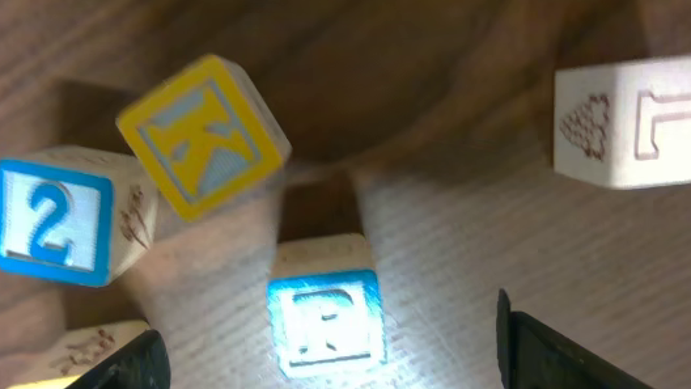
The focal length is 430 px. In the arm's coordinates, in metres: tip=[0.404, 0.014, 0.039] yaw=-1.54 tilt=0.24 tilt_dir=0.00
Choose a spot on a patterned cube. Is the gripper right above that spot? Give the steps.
Patterned cube: pixel (323, 294)
Spot straight below the gripper: (323, 323)
Offset right in the picture ≈ 0.000 m
Offset up in the picture ≈ 0.008 m
Picture right, in the arm's axes = (cos(yaw), sin(yaw)) = (cos(-1.54), sin(-1.54)) = (0.031, -1.000)
Picture up, in the arm's axes = (-sin(yaw), cos(yaw)) = (1.000, 0.031)
Move = offset right · picture right + offset up · picture up = 0.000 · (0.031, -1.000) + 0.008 · (1.000, 0.031) = (0.008, 0.000) m
Target = tip + move = (0.404, 0.014) + (0.008, 0.000) = (0.412, 0.014) m
Length of the move = √(0.008² + 0.000²) = 0.008 m
Lined up (within 0.02 m)? 0.008 < 0.02, so yes
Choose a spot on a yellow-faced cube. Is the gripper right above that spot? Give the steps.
Yellow-faced cube: pixel (85, 345)
Spot straight below the gripper: (323, 323)
Offset right in the picture ≈ -0.076 m
Offset up in the picture ≈ -0.018 m
Picture right, in the arm's axes = (cos(yaw), sin(yaw)) = (cos(-1.54), sin(-1.54)) = (0.031, -1.000)
Picture up, in the arm's axes = (-sin(yaw), cos(yaw)) = (1.000, 0.031)
Move = offset right · picture right + offset up · picture up = -0.076 · (0.031, -1.000) + (-0.018) · (1.000, 0.031) = (-0.020, 0.075) m
Target = tip + move = (0.404, 0.014) + (-0.020, 0.075) = (0.384, 0.089) m
Length of the move = √((-0.020)² + 0.075²) = 0.078 m
Lined up (within 0.02 m)? 0.078 ≥ 0.02, so no
